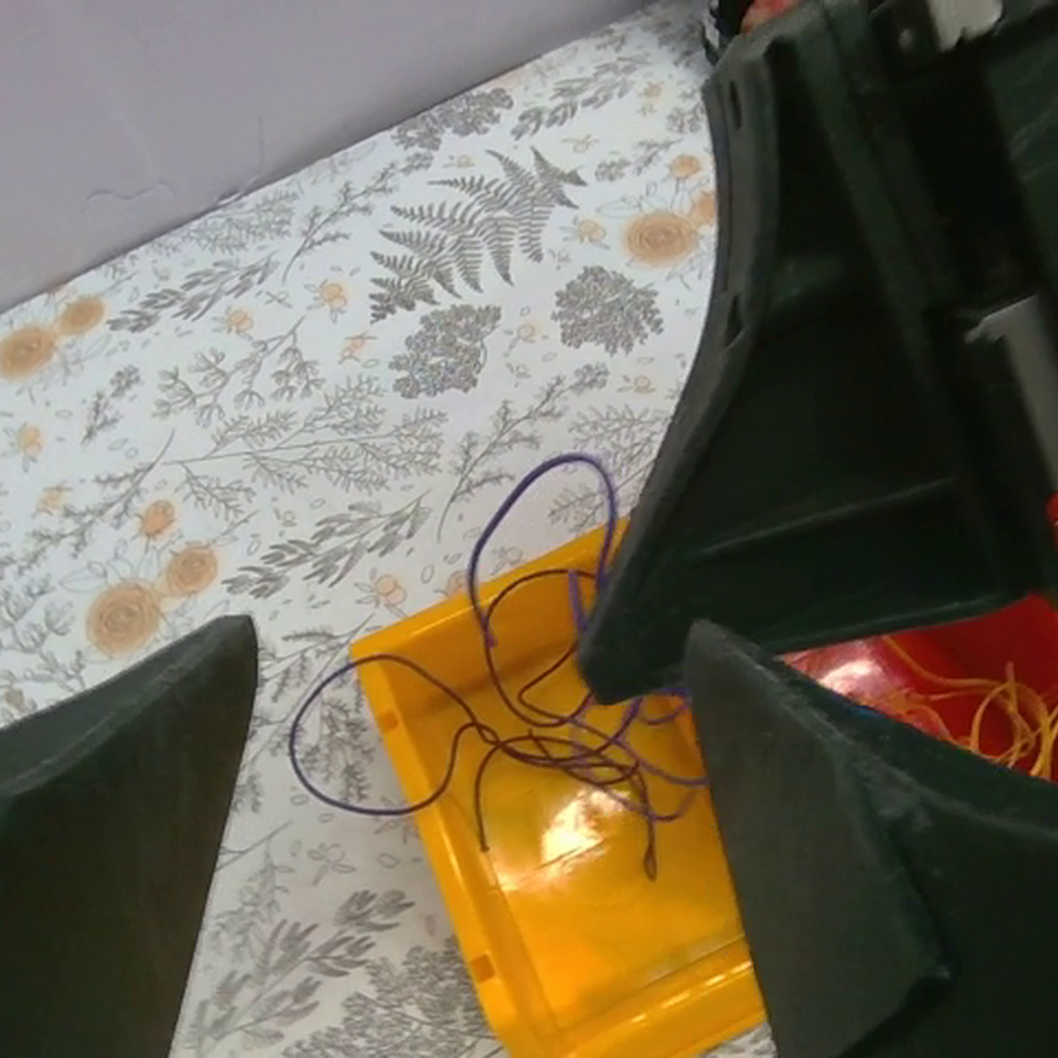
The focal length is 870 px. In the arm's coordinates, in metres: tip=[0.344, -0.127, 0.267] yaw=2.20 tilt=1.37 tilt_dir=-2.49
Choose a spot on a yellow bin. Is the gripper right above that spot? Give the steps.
Yellow bin: pixel (598, 959)
Going straight down, the gripper lands at: (547, 848)
Gap right in the picture ~ 0.019 m
Gap up in the picture ~ -0.041 m
Picture right, in the arm's axes = (cos(yaw), sin(yaw)) = (cos(2.20), sin(2.20)) = (-0.589, 0.808)
Picture up, in the arm's axes = (-sin(yaw), cos(yaw)) = (-0.808, -0.589)
Move = gap right * picture right + gap up * picture up = 0.019 * (-0.589, 0.808) + (-0.041) * (-0.808, -0.589) = (0.022, 0.040) m
New position = tip + move = (0.344, -0.127) + (0.022, 0.040) = (0.366, -0.087) m
Length of the move = sqrt(0.022**2 + 0.040**2) = 0.046 m
Lined up (within 0.02 m)? 0.046 >= 0.02, so no
